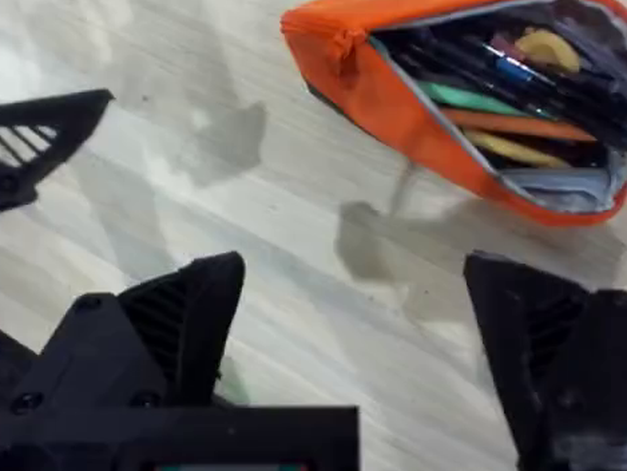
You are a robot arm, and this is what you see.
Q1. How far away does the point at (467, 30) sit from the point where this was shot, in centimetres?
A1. 28.3 centimetres.

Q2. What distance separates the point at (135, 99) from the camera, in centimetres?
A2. 42.6 centimetres.

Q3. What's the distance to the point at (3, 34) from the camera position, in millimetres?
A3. 467 millimetres.

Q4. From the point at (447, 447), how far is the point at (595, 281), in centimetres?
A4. 16.9 centimetres.

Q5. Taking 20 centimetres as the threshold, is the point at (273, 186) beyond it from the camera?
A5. Yes.

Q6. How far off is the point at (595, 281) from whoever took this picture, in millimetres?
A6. 314 millimetres.

